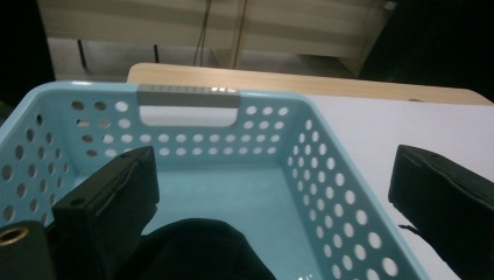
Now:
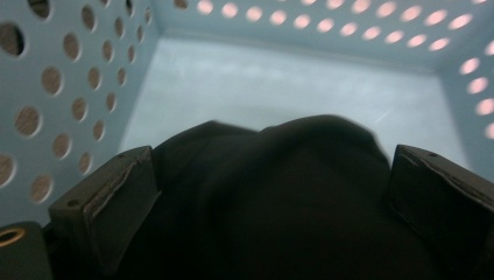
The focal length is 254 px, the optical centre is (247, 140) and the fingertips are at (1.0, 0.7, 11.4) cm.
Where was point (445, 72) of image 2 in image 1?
[282, 165]
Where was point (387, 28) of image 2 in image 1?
[236, 147]
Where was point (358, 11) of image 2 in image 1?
[214, 141]
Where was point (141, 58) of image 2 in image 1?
[65, 186]
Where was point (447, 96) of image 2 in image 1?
[286, 179]
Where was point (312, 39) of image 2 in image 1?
[191, 160]
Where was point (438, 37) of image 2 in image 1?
[268, 147]
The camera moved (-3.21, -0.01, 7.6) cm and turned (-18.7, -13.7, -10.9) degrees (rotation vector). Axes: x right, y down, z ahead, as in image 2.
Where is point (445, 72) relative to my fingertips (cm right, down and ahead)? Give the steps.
In image 1: (282, 165)
Lens distortion: small
Without the rotation = (282, 165) rotated by (18.7, 13.7, 10.9) degrees = (351, 93)
Parallax in x = 351 - 445 = -94 px
Pixels from centre = 351 - 247 = 104 px
Depth = (focal length * move right - pixels from centre * move ahead) / parallax = (254 * (-3.21) - 104 * 7.6) / (-94) = (-815.34 - 790.4) / (-94) = -1605.74 / (-94) = 17.1 cm
Right of the camera ~ 13.6 cm
Down from the camera ~ -4.6 cm
Offset = (right, down, depth) - fingertips = (13.6, -4.6, 17.1) - (1.0, 0.7, 11.4) = (12.6, -5.3, 5.7) cm
Between the fingers? no
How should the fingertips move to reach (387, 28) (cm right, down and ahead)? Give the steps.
In image 1: (236, 147)
Lens distortion: small
Without the rotation = (236, 147) rotated by (18.7, 13.7, 10.9) degrees = (306, 65)
Parallax in x = 306 - 387 = -81 px
Pixels from centre = 306 - 247 = 59 px
Depth = (focal length * move right - pixels from centre * move ahead) / parallax = (254 * (-3.21) - 59 * 7.6) / (-81) = (-815.34 - 448.4) / (-81) = -1263.74 / (-81) = 15.6 cm
Right of the camera = (x - centre x) * depth / focal length = (387 - 247) * 15.6 / 254 = 8.6 cm
Down from the camera = (y - centre y) * depth / focal length = (28 - 140) * 15.6 / 254 = -6.9 cm
Offset = (right, down, depth) - fingertips = (8.6, -6.9, 15.6) - (1.0, 0.7, 11.4) = (7.6, -7.6, 4.2) cm
Between the fingers? no
